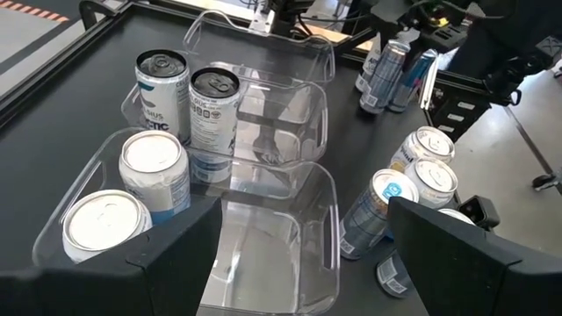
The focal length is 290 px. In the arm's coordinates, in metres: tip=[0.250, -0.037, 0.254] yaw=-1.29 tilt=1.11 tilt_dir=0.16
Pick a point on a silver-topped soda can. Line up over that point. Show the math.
Silver-topped soda can: at (108, 218)
Where the gripper would land: below the picture
Error right in the picture ≈ -0.125 m
Error up in the picture ≈ 0.059 m
Picture right, in the arm's axes = (cos(yaw), sin(yaw)) = (cos(-1.29), sin(-1.29)) = (0.277, -0.961)
Picture up, in the arm's axes = (-sin(yaw), cos(yaw)) = (0.961, 0.277)
Move = error right × picture right + error up × picture up = -0.125 × (0.277, -0.961) + 0.059 × (0.961, 0.277) = (0.022, 0.136) m
Goal = tip + move = (0.250, -0.037) + (0.022, 0.136) = (0.272, 0.099) m
Length of the move = √(0.022² + 0.136²) = 0.138 m
Lined up before moving (within 0.02 m)? 0.138 ≥ 0.02, so no
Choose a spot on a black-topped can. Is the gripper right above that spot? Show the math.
Black-topped can: at (213, 82)
Where the gripper would land: below the picture
Error right in the picture ≈ -0.068 m
Error up in the picture ≈ 0.211 m
Picture right, in the arm's axes = (cos(yaw), sin(yaw)) = (cos(-1.29), sin(-1.29)) = (0.277, -0.961)
Picture up, in the arm's axes = (-sin(yaw), cos(yaw)) = (0.961, 0.277)
Move = error right × picture right + error up × picture up = -0.068 × (0.277, -0.961) + 0.211 × (0.961, 0.277) = (0.184, 0.124) m
Goal = tip + move = (0.250, -0.037) + (0.184, 0.124) = (0.434, 0.087) m
Length of the move = √(0.184² + 0.124²) = 0.222 m
Lined up (within 0.02 m)? 0.222 ≥ 0.02, so no
